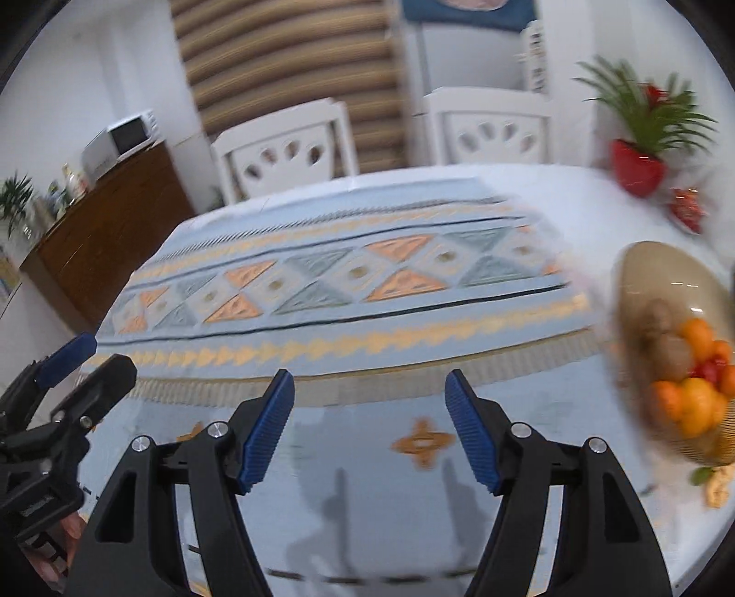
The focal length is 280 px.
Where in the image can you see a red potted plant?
[643, 138]

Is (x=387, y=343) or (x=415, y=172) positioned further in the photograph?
(x=415, y=172)

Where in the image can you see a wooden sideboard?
(106, 221)

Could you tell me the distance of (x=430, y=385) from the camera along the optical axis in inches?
8.47

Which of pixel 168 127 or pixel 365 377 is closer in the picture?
pixel 365 377

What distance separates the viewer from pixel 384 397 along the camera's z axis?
0.706 feet

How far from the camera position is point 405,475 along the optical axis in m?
0.170

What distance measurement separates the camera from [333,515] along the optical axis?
156mm

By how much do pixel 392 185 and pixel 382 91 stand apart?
1.344 metres

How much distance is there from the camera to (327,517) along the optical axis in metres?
0.155

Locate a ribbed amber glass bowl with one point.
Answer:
(662, 271)

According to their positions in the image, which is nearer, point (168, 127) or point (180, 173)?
point (168, 127)

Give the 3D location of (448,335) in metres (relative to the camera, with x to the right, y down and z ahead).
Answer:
(0.071, 0.029, 0.244)

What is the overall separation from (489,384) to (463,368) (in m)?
0.026

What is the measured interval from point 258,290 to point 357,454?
224 millimetres

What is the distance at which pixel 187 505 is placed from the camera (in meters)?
0.159

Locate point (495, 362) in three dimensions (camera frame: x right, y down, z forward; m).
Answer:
(0.106, 0.049, 0.216)

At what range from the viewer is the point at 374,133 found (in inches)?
60.19

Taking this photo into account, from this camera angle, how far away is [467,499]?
149 millimetres

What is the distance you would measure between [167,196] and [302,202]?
58.18 inches

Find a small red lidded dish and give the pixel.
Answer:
(687, 209)
